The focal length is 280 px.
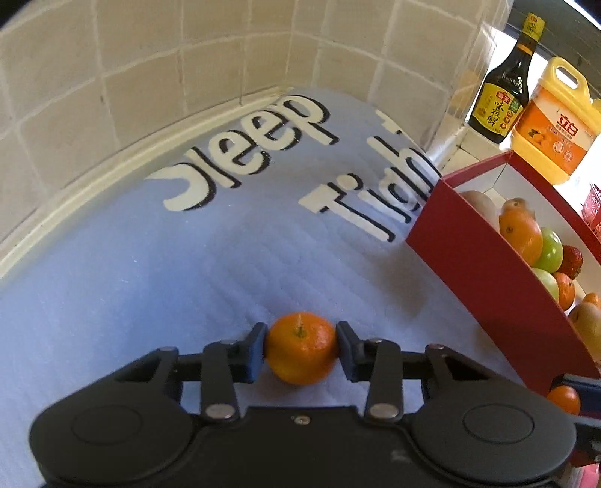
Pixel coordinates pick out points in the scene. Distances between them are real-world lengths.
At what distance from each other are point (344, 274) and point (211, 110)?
212mm

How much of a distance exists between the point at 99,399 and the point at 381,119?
0.979 ft

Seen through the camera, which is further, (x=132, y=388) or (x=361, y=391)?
(x=361, y=391)

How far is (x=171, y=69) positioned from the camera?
177mm

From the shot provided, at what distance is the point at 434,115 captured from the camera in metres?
0.22

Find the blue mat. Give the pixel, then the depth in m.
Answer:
(157, 285), 0.163 m

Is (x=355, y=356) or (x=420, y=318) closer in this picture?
(x=355, y=356)

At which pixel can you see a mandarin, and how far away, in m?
(301, 349), 0.123 m

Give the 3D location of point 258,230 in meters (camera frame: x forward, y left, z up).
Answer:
(0.201, 0.032, 0.024)

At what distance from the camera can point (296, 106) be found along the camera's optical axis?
0.24 m

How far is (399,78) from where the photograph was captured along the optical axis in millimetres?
219

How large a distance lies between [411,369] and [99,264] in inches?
7.74

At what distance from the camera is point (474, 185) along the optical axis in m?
0.24

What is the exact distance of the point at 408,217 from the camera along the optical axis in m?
0.24

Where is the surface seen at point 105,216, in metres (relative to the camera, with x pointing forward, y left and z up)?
(0.176, 0.153, 0.037)

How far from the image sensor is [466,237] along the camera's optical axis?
172 millimetres

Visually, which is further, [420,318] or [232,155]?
[232,155]

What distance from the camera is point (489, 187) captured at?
0.30 m

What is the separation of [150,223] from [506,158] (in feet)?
1.27
